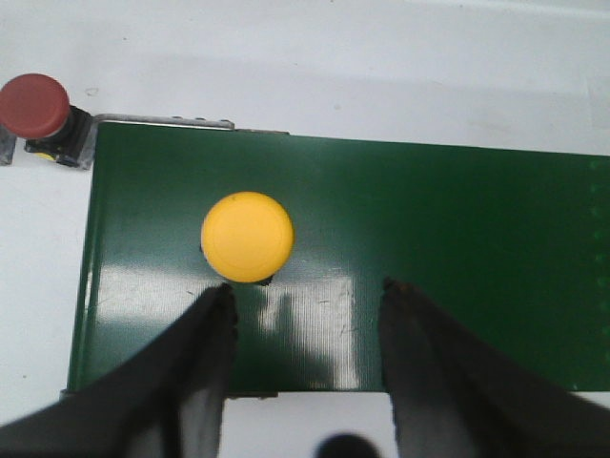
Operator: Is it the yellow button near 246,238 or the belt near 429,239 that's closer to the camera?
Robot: the yellow button
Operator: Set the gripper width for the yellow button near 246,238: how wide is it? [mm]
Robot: 38 mm
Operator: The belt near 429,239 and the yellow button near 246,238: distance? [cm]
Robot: 13.7 cm
